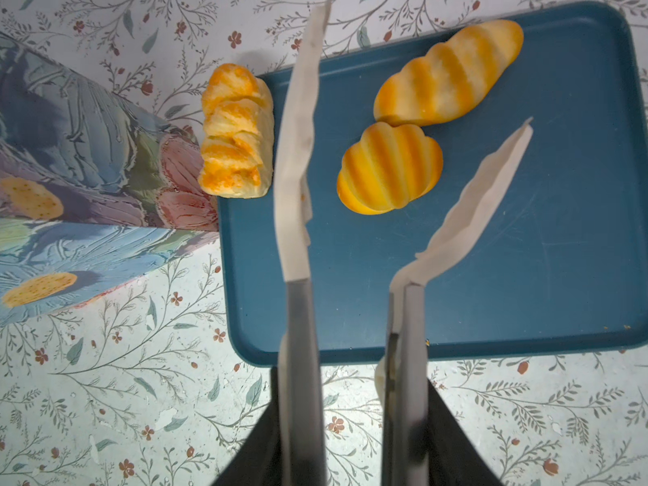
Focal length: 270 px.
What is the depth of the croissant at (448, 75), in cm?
21.1
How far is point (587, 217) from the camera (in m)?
0.228
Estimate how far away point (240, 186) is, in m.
0.238
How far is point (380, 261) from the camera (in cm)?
25.4
